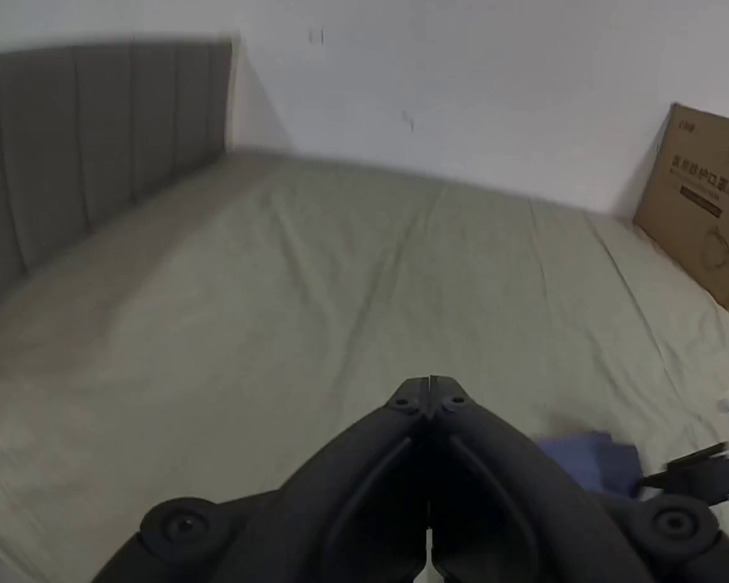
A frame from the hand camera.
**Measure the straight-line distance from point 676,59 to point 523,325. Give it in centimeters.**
118.3 cm

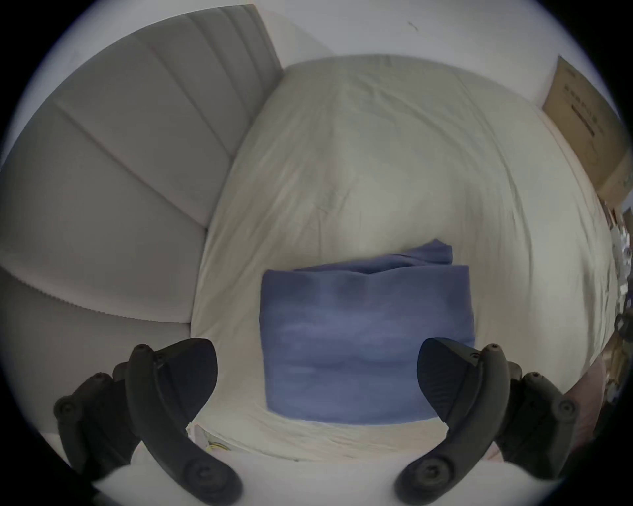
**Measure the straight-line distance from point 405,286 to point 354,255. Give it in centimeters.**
7.1 cm

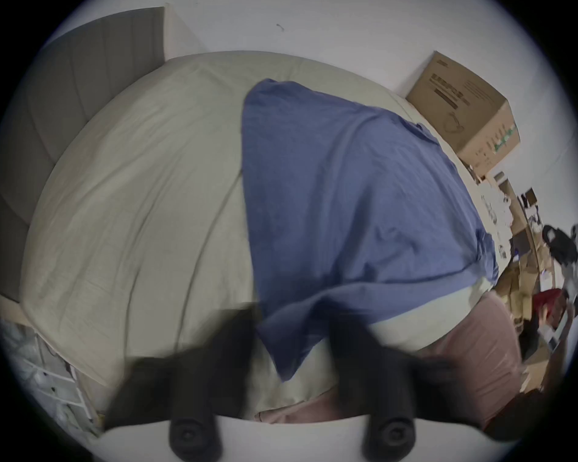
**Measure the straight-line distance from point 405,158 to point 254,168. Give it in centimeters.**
28.8 cm

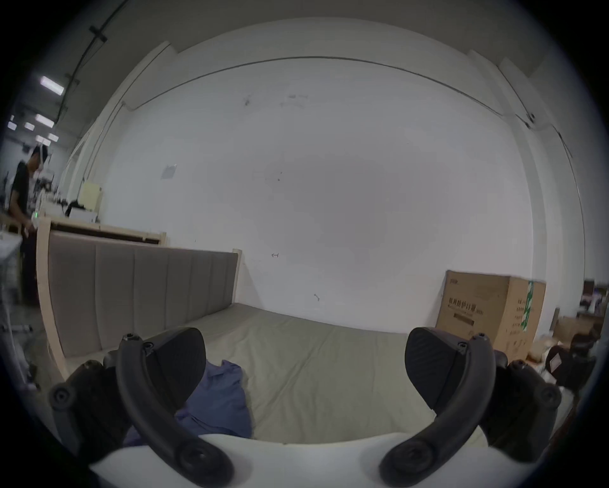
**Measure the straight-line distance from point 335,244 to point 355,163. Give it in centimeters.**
61.5 cm

